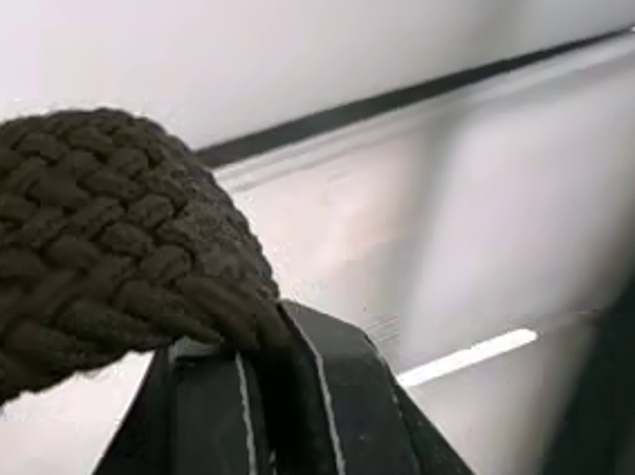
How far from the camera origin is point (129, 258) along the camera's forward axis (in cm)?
7.9

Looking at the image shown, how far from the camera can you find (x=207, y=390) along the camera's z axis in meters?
0.07

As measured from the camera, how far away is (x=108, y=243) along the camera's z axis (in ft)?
0.26

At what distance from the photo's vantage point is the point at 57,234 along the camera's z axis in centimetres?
7.9

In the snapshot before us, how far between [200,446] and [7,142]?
0.126ft

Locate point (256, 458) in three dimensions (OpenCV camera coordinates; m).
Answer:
(-0.005, 0.017, 0.068)

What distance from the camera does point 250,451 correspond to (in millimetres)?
68

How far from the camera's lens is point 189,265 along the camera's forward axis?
80mm

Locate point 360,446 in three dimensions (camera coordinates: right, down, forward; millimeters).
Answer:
(3, 16, 70)

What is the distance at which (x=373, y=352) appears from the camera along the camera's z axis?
8.2 centimetres

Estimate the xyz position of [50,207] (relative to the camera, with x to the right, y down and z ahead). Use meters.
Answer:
(-0.025, -0.003, 0.081)

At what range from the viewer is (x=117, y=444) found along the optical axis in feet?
0.23

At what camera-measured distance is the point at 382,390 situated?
3.01 inches
